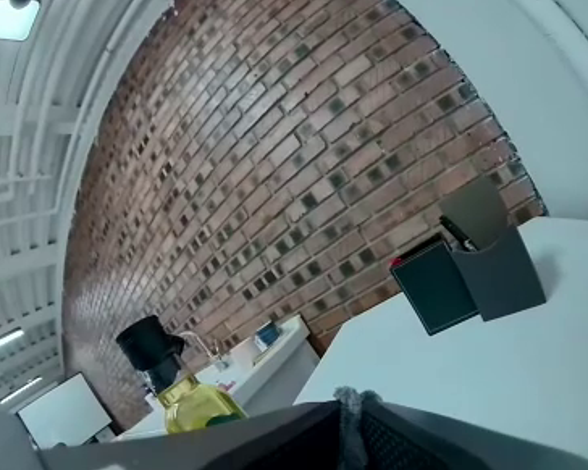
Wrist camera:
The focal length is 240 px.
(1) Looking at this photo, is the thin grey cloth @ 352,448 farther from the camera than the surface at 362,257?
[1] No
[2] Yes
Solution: [1]
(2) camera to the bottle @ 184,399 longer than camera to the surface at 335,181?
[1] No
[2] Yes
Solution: [1]
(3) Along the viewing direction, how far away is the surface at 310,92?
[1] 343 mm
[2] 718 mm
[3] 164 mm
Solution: [2]
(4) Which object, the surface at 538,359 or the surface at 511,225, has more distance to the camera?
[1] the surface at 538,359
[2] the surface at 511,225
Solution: [2]
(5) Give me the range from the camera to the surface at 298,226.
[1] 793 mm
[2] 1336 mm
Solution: [1]
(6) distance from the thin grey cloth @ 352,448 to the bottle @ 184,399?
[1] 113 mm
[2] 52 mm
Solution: [1]
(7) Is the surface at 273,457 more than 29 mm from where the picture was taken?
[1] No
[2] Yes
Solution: [2]
